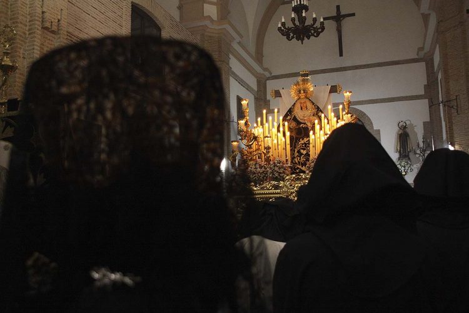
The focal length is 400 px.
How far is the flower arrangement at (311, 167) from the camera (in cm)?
705.9
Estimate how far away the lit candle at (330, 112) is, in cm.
793.2
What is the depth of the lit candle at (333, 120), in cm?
770.3
